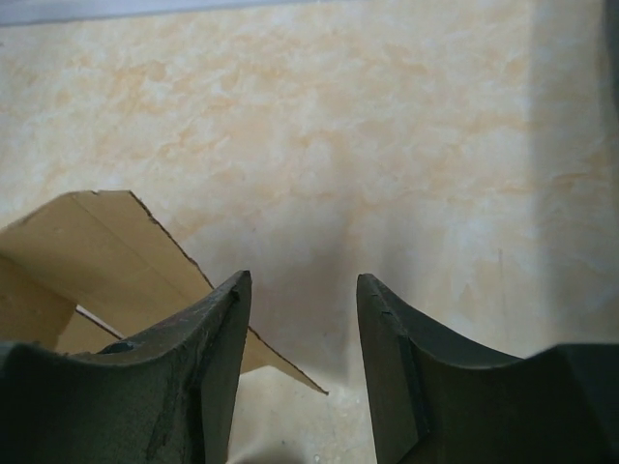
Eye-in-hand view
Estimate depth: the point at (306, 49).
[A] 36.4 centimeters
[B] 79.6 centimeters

[A] 36.4 centimeters

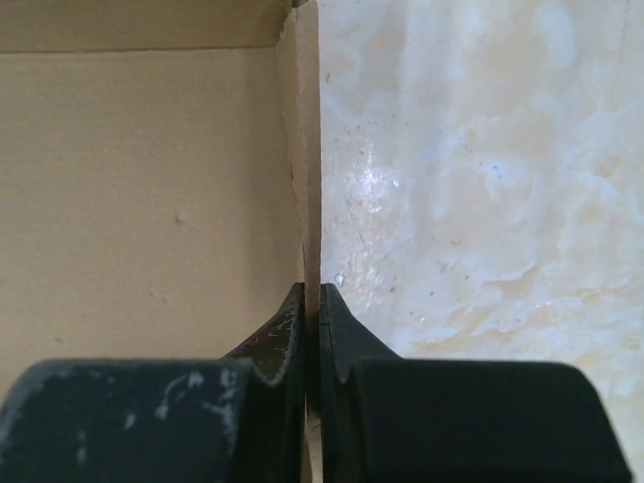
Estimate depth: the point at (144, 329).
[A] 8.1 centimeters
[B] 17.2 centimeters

[B] 17.2 centimeters

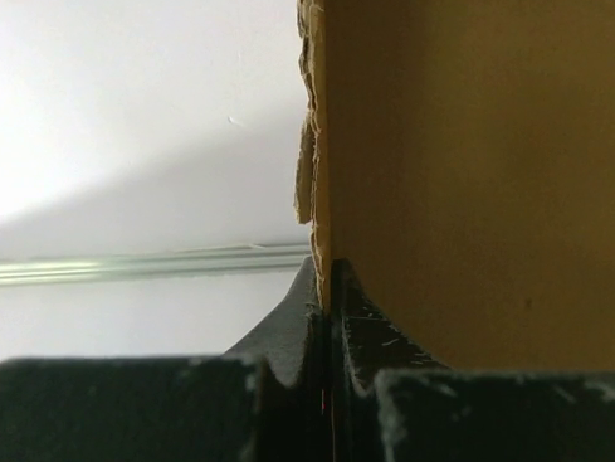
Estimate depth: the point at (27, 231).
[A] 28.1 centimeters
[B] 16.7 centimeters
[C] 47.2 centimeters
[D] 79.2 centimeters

[D] 79.2 centimeters

